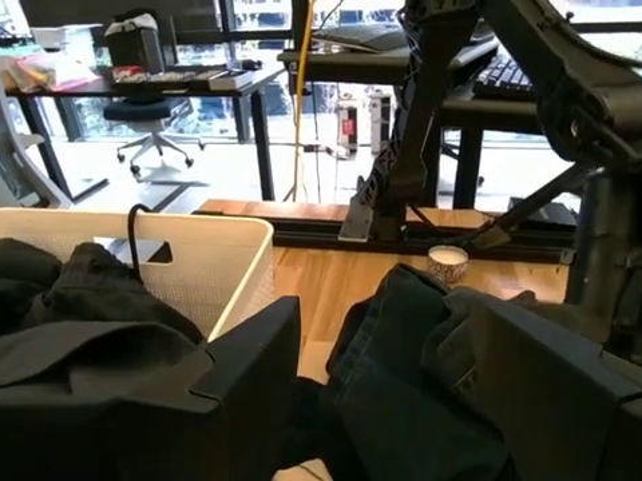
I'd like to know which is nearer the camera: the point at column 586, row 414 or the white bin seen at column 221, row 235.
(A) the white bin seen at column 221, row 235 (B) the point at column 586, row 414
(B) the point at column 586, row 414

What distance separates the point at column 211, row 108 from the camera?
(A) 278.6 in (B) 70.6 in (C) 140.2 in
(C) 140.2 in

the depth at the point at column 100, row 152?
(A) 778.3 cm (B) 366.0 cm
(B) 366.0 cm

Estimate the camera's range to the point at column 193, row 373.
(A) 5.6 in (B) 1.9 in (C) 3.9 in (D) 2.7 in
(D) 2.7 in

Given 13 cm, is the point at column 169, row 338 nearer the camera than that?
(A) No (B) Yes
(A) No

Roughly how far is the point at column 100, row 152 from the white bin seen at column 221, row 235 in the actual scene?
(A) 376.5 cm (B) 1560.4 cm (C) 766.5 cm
(A) 376.5 cm

